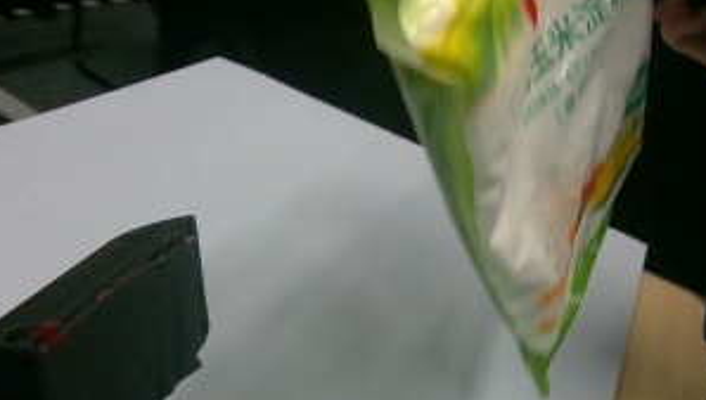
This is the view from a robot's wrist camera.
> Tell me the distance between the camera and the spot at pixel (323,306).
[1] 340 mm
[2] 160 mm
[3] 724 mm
1
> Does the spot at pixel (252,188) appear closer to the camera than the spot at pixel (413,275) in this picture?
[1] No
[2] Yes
1
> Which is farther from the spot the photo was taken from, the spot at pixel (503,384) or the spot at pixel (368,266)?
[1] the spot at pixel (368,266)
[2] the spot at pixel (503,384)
1
